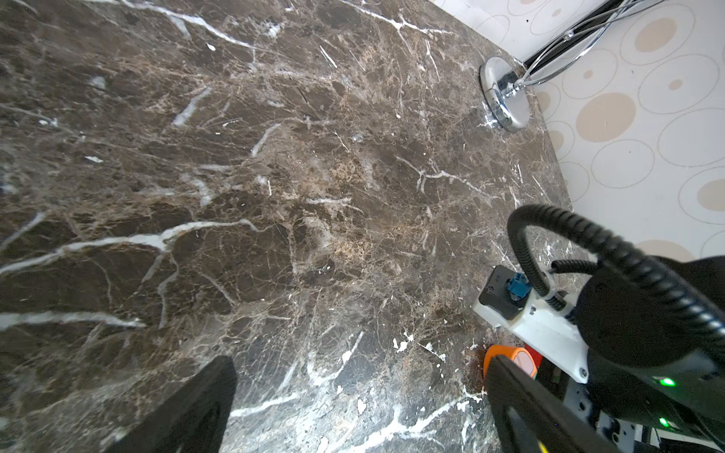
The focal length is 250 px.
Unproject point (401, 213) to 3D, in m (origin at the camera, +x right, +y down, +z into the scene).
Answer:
(0.048, -0.014, 0.286)

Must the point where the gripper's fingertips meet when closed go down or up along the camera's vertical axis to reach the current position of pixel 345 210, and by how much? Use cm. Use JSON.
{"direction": "up", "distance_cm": 6.6}

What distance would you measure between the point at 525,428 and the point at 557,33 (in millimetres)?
882

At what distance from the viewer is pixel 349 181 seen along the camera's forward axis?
0.256 metres

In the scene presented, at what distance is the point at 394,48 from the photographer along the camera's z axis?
35.4 cm

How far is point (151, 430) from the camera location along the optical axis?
2.41 inches

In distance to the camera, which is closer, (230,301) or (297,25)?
(230,301)

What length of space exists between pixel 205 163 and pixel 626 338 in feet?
0.890

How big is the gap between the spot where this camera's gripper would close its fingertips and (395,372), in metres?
0.161

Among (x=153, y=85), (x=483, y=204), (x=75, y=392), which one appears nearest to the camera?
(x=75, y=392)

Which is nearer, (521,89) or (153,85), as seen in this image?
(153,85)

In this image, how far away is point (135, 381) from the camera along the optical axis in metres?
0.141

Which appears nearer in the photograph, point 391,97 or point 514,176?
point 391,97

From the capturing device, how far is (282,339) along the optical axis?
187mm

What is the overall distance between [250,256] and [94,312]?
0.278 feet

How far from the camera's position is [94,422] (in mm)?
130

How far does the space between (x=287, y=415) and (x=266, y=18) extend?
0.324 m

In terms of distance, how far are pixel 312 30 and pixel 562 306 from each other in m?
0.342

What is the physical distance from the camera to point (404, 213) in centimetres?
28.9

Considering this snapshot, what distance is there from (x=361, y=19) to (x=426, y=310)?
1.143 ft

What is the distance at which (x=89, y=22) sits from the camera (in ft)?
0.550

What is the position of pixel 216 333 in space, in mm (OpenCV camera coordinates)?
(-94, 65, 166)

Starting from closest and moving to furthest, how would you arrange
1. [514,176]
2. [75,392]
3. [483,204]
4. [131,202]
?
1. [75,392]
2. [131,202]
3. [483,204]
4. [514,176]

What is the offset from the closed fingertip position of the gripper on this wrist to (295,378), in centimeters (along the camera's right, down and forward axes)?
(-4.7, 5.4, 9.1)

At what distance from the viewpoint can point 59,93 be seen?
0.496ft

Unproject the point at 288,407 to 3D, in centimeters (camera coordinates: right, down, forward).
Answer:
(-5.0, 12.0, 17.9)

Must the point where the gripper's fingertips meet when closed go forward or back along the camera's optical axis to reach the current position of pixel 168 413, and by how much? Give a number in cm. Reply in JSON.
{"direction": "back", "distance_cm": 2.9}
